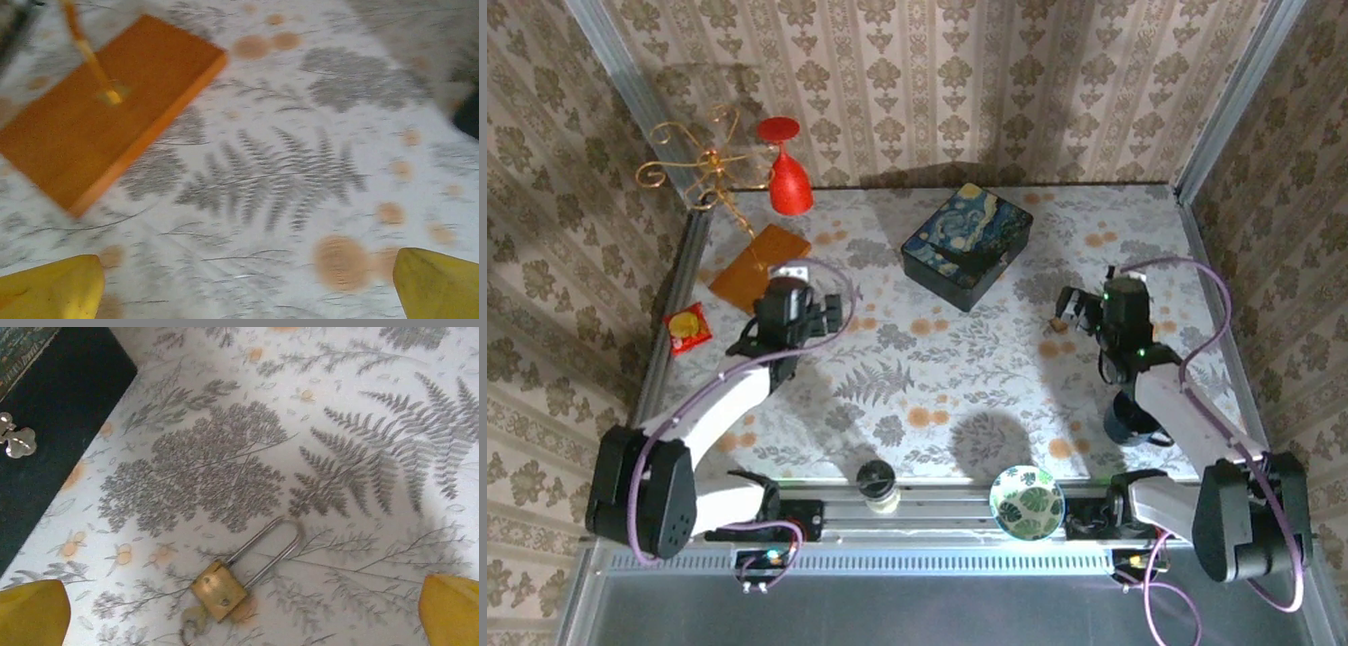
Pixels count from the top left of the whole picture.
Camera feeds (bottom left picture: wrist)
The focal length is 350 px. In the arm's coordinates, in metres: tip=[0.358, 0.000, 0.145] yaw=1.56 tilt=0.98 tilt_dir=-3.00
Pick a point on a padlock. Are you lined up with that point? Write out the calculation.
Padlock: at (217, 588)
Going straight down, the gripper lands at: (295, 630)
Gap right in the image ≈ -0.044 m
Gap up in the image ≈ 0.025 m
Image right, in the arm's axes = (cos(yaw), sin(yaw)) = (cos(1.56), sin(1.56)) = (0.011, 1.000)
Image up, in the arm's axes = (-sin(yaw), cos(yaw)) = (-1.000, 0.011)
Move = gap right × image right + gap up × image up = -0.044 × (0.011, 1.000) + 0.025 × (-1.000, 0.011) = (-0.025, -0.044) m
New position = tip + move = (0.358, 0.000) + (-0.025, -0.044) = (0.333, -0.044) m
Distance to move = √((-0.025)² + (-0.044)²) = 0.051 m
Lined up (within 0.02 m)? 0.051 ≥ 0.02, so no
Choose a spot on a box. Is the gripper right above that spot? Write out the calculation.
Box: at (34, 426)
Going straight down, the gripper lands at: (295, 630)
Gap right in the image ≈ -0.168 m
Gap up in the image ≈ 0.136 m
Image right, in the arm's axes = (cos(yaw), sin(yaw)) = (cos(1.56), sin(1.56)) = (0.011, 1.000)
Image up, in the arm's axes = (-sin(yaw), cos(yaw)) = (-1.000, 0.011)
Move = gap right × image right + gap up × image up = -0.168 × (0.011, 1.000) + 0.136 × (-1.000, 0.011) = (-0.138, -0.167) m
New position = tip + move = (0.358, 0.000) + (-0.138, -0.167) = (0.220, -0.167) m
Distance to move = √((-0.138)² + (-0.167)²) = 0.217 m
Lined up (within 0.02 m)? 0.217 ≥ 0.02, so no
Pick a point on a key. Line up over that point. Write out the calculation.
Key: at (188, 624)
Going straight down, the gripper lands at: (295, 630)
Gap right in the image ≈ -0.066 m
Gap up in the image ≈ 0.006 m
Image right, in the arm's axes = (cos(yaw), sin(yaw)) = (cos(1.56), sin(1.56)) = (0.011, 1.000)
Image up, in the arm's axes = (-sin(yaw), cos(yaw)) = (-1.000, 0.011)
Move = gap right × image right + gap up × image up = -0.066 × (0.011, 1.000) + 0.006 × (-1.000, 0.011) = (-0.007, -0.066) m
New position = tip + move = (0.358, 0.000) + (-0.007, -0.066) = (0.351, -0.066) m
Distance to move = √((-0.007)² + (-0.066)²) = 0.066 m
Lined up already (within 0.02 m)? 0.066 ≥ 0.02, so no
